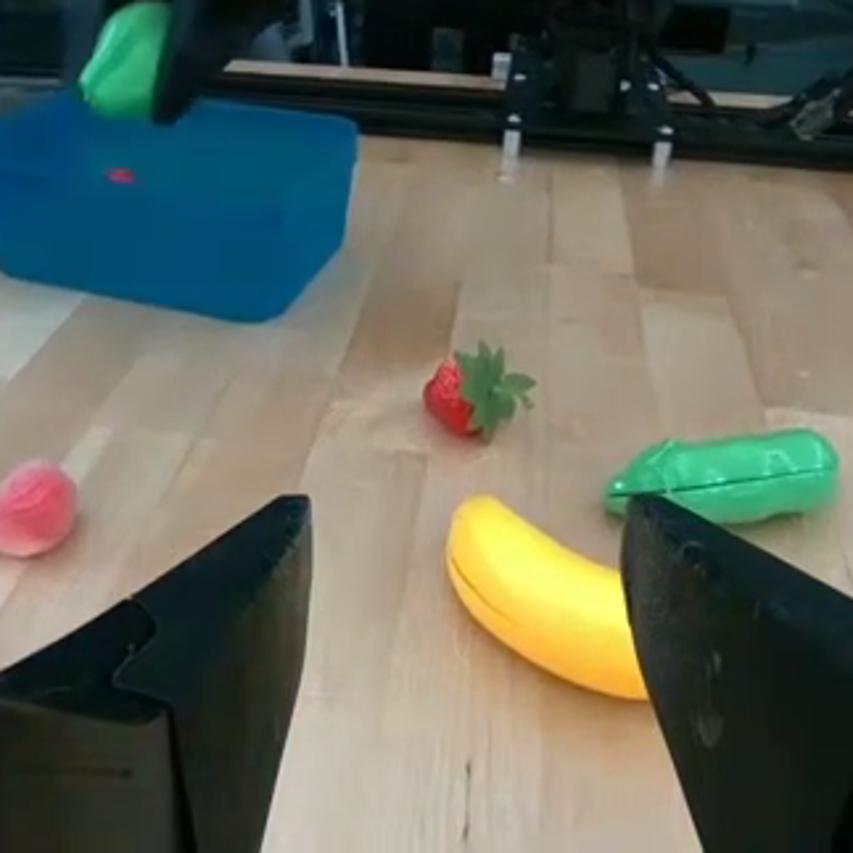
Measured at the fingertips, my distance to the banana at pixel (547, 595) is 14.9 cm.
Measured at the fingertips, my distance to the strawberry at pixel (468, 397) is 22.8 cm.
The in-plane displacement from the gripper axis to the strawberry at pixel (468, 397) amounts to 1.8 cm to the right and 6.4 cm down.
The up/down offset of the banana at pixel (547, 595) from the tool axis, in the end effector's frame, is 8.7 cm down.
